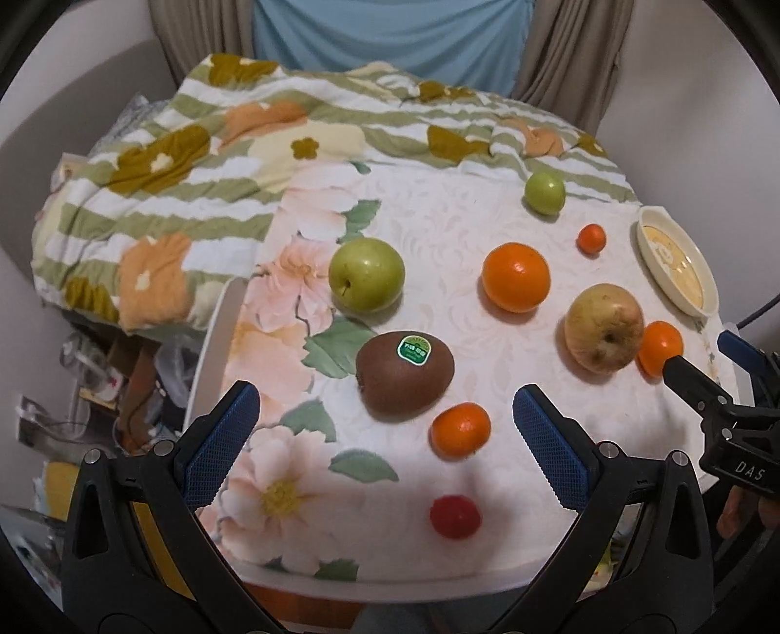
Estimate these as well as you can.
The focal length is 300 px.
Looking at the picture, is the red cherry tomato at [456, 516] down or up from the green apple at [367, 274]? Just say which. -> Down.
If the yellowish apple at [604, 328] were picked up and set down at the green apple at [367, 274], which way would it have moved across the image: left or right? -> Left.
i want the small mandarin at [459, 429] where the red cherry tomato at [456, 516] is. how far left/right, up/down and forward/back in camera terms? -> Left by 0 cm, down by 5 cm, back by 2 cm.
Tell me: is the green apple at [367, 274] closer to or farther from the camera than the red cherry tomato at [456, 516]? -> Farther.
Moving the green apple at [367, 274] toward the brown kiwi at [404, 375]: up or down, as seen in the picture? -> Down.
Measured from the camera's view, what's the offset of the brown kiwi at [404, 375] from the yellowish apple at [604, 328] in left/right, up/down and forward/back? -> Left by 15 cm, down by 2 cm, back by 1 cm.
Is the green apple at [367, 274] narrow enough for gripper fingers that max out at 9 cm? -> Yes.
